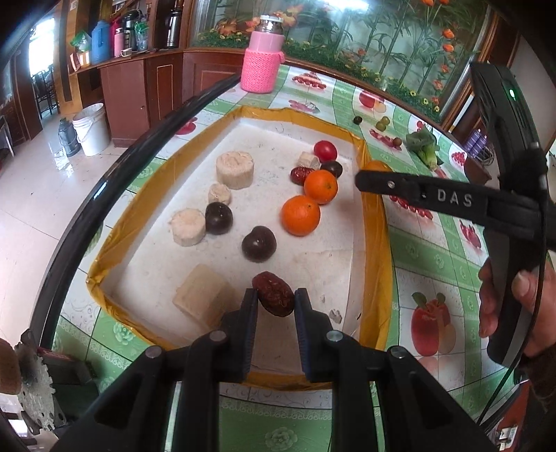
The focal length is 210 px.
- I'd like the distance from the camera to the spot at pixel (257,182).
- around 0.220 m
- Tell me if the spot at pixel (371,76) is nearer to the camera than 2 m.
- yes
- Give me the depth of the spot at pixel (176,314).
- around 0.131 m
- Distance to the spot at pixel (123,107) exceeds distance to the spot at pixel (124,175) by how much?
- around 0.795 m
- which is nearer, the spot at pixel (319,332) or the spot at pixel (154,307)
- the spot at pixel (319,332)
